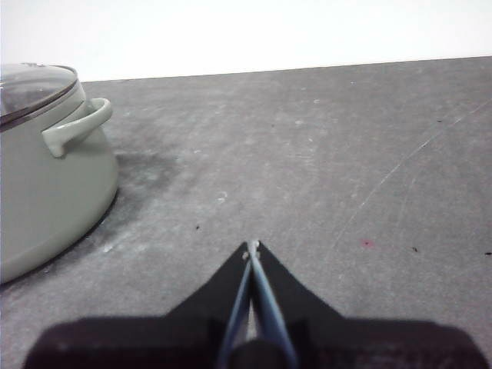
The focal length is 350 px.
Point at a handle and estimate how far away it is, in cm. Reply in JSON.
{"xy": [57, 134], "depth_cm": 27.7}
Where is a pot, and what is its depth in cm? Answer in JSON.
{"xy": [58, 161], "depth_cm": 29.1}
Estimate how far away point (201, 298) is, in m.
0.086
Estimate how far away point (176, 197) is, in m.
0.391
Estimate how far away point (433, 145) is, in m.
0.409
